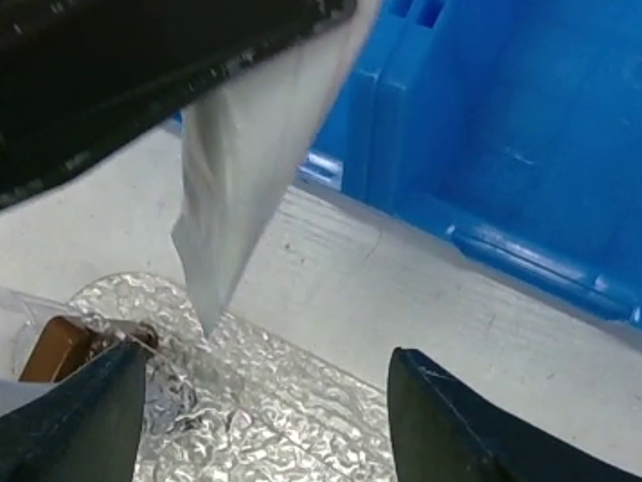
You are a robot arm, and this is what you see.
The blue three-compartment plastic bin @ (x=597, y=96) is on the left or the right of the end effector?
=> right
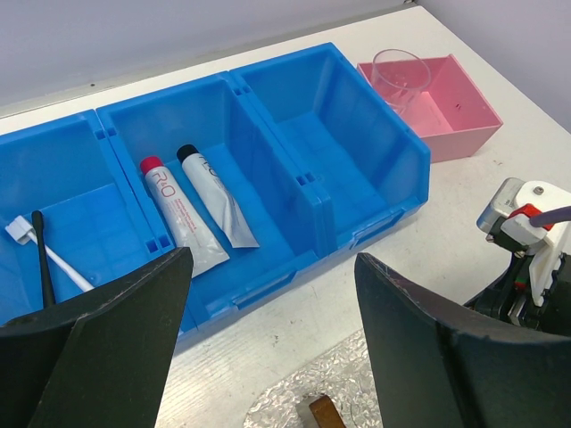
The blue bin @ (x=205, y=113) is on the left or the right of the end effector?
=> left
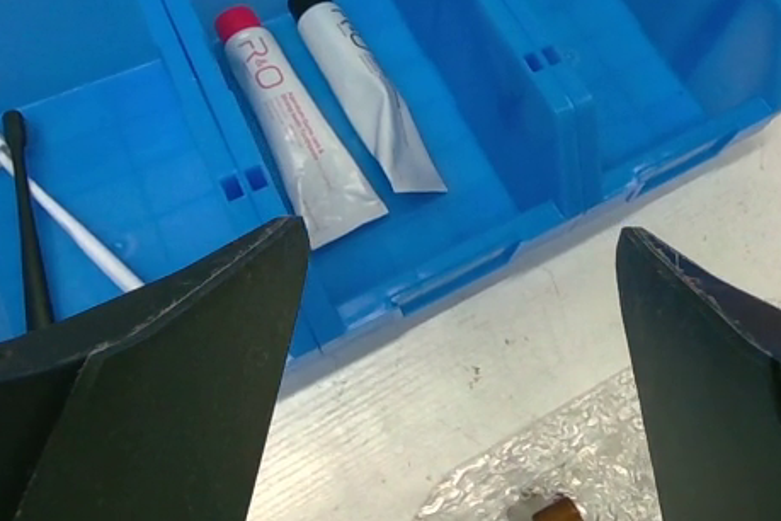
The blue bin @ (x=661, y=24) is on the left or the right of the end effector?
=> right
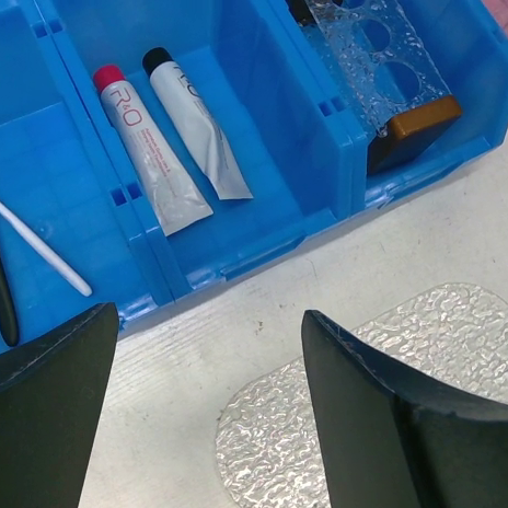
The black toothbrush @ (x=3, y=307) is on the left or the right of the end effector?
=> left
